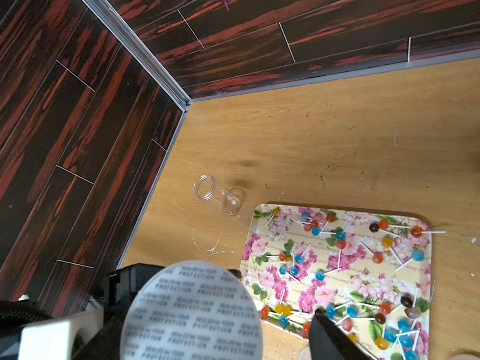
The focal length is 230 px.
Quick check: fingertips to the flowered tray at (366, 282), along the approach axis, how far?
8.5 inches
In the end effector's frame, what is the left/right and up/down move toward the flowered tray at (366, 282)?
right 9.6 inches and down 7.5 inches
